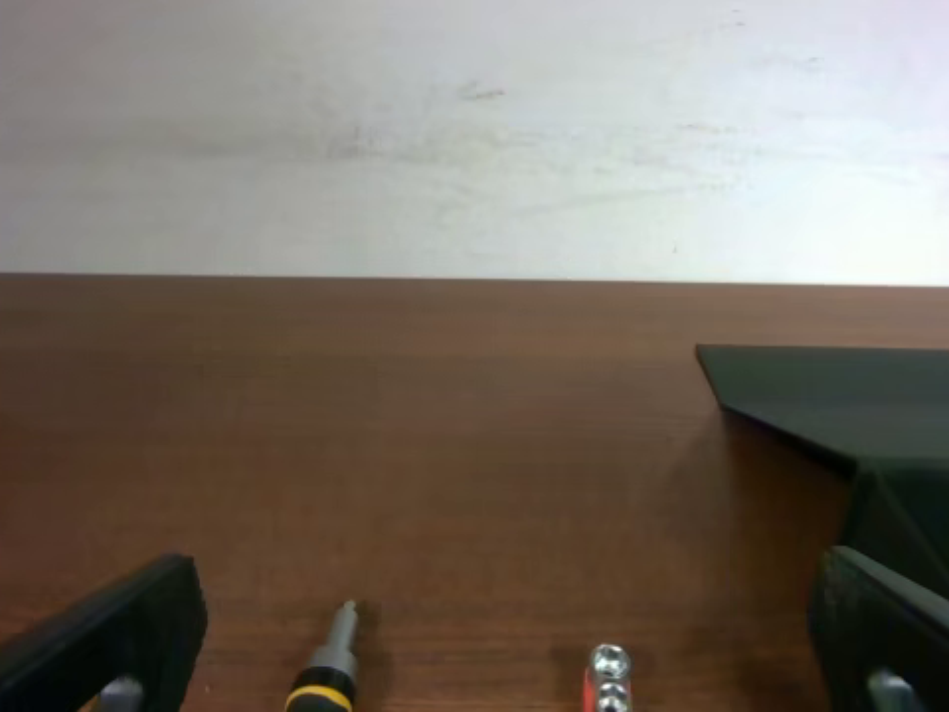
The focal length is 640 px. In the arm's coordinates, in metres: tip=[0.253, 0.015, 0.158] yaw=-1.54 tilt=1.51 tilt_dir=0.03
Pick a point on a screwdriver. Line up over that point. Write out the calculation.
Screwdriver: pixel (331, 673)
Going straight down, the gripper lands: below the image
Error right in the image ~ -0.065 m
Error up in the image ~ 0.086 m
Image right, in the arm's axes = (cos(yaw), sin(yaw)) = (cos(-1.54), sin(-1.54)) = (0.031, -1.000)
Image up, in the arm's axes = (-sin(yaw), cos(yaw)) = (1.000, 0.031)
Move = error right * image right + error up * image up = -0.065 * (0.031, -1.000) + 0.086 * (1.000, 0.031) = (0.084, 0.068) m
Goal = tip + move = (0.253, 0.015) + (0.084, 0.068) = (0.337, 0.083) m
Distance to move = sqrt(0.084**2 + 0.068**2) = 0.108 m
Lined up to begin with (within 0.02 m)? 0.108 >= 0.02, so no
